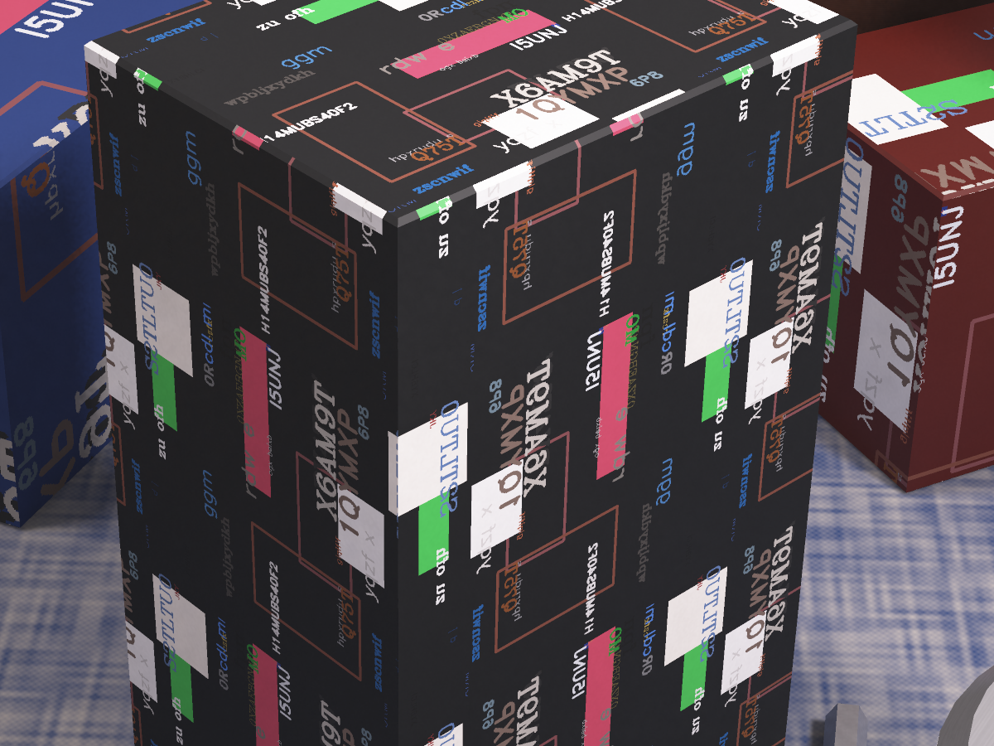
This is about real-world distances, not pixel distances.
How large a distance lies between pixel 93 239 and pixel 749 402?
0.18 m

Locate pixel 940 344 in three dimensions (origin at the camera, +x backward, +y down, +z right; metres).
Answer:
(-0.557, -0.006, 0.091)

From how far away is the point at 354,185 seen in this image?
359mm

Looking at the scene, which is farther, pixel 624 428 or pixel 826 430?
pixel 826 430

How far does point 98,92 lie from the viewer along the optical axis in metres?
0.40

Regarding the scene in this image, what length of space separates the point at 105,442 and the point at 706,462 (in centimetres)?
19.7

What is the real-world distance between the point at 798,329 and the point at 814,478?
157mm

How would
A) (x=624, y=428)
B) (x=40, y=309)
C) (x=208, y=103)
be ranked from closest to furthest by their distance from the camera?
(x=208, y=103)
(x=624, y=428)
(x=40, y=309)

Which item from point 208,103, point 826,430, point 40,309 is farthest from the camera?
point 826,430

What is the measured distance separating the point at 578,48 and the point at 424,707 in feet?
0.33

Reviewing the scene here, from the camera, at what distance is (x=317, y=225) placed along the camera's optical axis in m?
0.37

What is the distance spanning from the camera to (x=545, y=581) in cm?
40.9

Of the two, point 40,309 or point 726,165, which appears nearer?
point 726,165

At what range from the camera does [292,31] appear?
0.40 meters

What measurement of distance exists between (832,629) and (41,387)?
16.7 centimetres

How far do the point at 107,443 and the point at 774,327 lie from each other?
0.679 ft

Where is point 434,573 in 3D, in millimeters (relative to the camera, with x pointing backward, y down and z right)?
(-389, 29, -9)

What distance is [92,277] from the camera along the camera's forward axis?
0.56 meters

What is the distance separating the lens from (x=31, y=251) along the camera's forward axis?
536 mm

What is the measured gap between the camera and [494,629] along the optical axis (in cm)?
40.5

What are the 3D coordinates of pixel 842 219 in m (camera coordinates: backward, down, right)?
(-0.571, -0.032, 0.073)

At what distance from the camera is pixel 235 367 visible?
0.40 metres

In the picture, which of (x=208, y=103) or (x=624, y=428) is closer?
(x=208, y=103)
